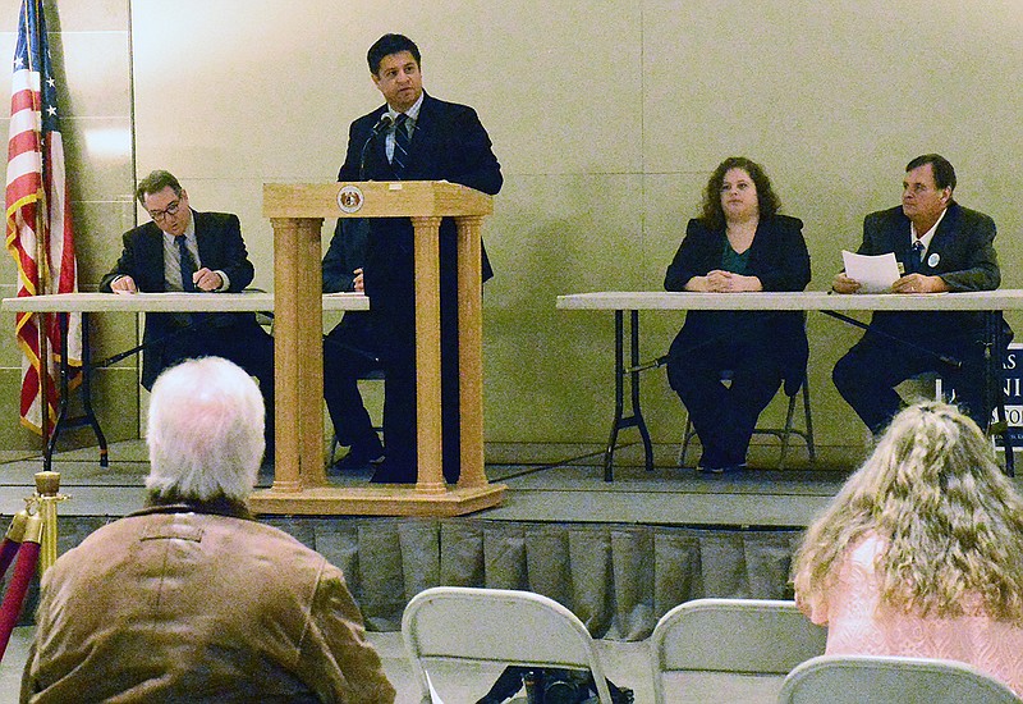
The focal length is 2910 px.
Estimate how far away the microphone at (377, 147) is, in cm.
1003.1
